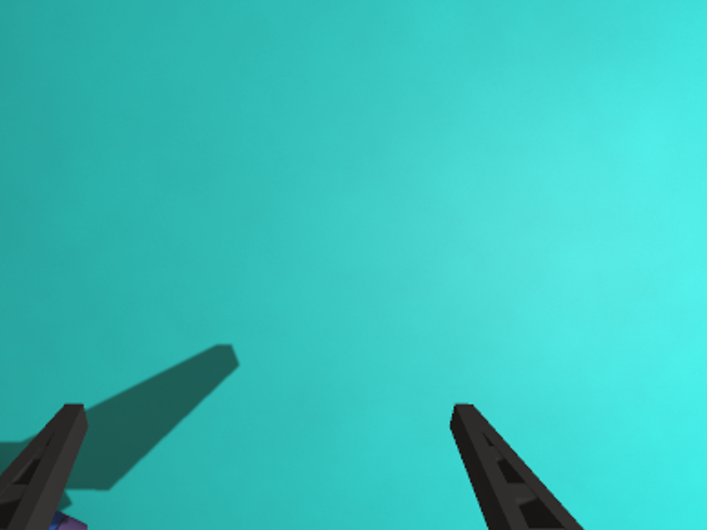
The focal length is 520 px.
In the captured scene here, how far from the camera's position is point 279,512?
208mm

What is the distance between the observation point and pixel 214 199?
192mm

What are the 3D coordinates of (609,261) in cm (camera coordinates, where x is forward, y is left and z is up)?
(21.9, -9.7, 0.1)

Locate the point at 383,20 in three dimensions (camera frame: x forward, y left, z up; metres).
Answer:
(0.195, -0.009, 0.089)

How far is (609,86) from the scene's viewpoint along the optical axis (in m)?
0.21

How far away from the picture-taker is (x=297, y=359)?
0.20 m

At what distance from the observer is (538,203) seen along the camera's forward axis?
0.695 ft

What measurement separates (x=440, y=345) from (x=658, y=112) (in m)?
0.12

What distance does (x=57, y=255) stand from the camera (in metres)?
0.18

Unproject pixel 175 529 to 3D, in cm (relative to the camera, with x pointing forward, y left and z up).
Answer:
(20.2, 7.4, -10.9)

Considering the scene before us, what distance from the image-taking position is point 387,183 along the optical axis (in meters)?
0.20

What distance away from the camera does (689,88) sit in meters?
0.22

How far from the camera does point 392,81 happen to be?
0.20 metres
